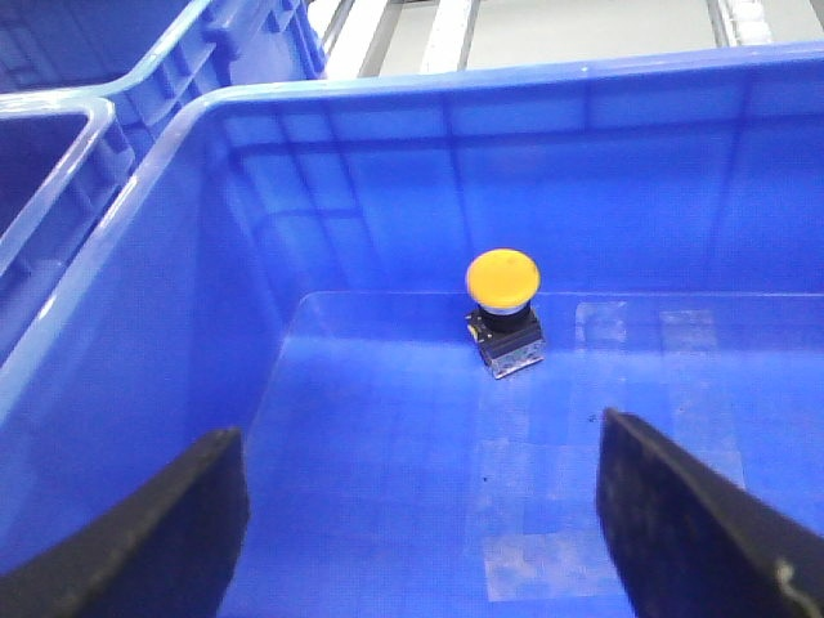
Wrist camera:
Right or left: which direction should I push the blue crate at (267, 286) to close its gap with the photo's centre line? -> right
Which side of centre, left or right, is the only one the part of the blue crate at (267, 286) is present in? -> left
